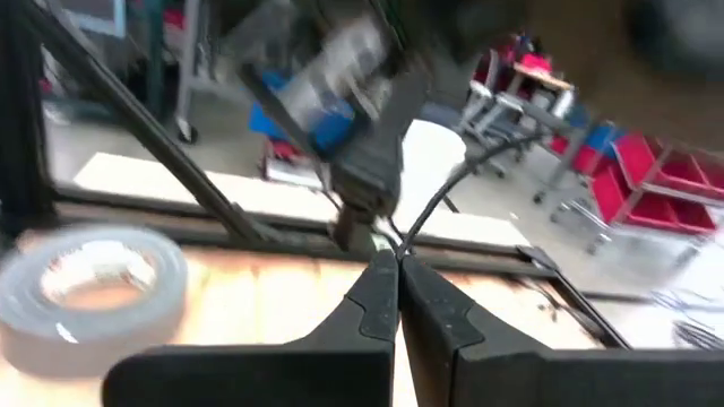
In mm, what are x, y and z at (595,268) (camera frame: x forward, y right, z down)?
(2523, 1612, 437)

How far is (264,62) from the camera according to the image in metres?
0.13

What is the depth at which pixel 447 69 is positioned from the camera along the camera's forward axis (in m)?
0.14

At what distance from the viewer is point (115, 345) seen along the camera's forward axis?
27.3 centimetres

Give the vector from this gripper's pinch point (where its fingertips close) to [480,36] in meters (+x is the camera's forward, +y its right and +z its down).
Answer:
(0.023, 0.032, -0.080)

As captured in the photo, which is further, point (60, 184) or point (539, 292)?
point (539, 292)

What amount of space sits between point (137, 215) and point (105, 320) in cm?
19.7

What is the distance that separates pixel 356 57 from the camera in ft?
0.44

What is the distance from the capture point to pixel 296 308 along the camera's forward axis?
1.333 ft

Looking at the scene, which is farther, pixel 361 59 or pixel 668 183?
pixel 668 183

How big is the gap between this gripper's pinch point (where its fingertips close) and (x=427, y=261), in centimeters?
43.8

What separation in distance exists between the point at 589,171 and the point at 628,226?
0.53 meters

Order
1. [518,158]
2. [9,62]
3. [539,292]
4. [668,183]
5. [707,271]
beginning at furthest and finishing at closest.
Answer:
[518,158] → [707,271] → [668,183] → [539,292] → [9,62]

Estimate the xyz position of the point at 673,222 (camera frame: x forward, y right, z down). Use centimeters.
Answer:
(274.8, 235.3, 12.5)

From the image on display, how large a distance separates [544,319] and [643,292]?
2.53 m

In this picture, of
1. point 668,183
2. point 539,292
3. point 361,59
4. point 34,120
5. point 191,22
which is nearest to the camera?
point 361,59

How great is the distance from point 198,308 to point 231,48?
0.32 m

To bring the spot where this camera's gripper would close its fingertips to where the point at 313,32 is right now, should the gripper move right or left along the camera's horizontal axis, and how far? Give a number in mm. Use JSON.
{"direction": "left", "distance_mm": 29}

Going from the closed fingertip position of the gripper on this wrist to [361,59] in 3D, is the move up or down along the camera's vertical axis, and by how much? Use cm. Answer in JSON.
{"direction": "up", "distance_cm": 7.3}

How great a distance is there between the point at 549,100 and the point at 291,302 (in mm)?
3872

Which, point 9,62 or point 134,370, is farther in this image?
point 9,62

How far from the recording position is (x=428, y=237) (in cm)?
58.6

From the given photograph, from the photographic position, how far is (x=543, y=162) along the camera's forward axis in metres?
3.88

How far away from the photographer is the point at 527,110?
3.42 m

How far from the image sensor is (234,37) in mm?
115

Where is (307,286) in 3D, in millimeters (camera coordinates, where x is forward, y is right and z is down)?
(438, -68, 97)

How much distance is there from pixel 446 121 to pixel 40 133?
2.54 metres
